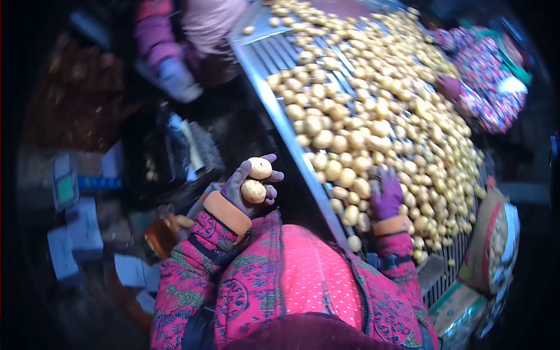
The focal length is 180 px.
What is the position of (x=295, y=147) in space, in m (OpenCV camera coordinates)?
(0.017, -0.075, 0.435)

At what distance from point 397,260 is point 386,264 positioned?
3.1 cm

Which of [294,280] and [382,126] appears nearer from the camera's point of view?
[294,280]

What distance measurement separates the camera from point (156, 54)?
272 millimetres

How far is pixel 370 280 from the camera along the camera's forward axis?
0.737ft

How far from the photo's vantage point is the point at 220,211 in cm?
32.3

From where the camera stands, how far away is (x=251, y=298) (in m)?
0.17

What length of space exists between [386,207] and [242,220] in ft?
1.12

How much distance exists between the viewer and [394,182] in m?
0.43

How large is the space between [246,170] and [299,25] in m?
0.58

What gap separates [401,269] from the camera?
319 mm

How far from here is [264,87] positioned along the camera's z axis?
438 mm

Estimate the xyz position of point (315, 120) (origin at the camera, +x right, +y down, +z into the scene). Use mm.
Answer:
(66, -143, 434)

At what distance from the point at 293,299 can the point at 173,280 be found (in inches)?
8.13

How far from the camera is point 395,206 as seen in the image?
40.7 centimetres

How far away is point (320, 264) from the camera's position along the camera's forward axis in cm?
26.4

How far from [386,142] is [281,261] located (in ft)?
1.40

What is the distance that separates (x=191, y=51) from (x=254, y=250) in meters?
0.77

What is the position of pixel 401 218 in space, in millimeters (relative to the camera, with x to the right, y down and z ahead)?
(267, 96, 357)
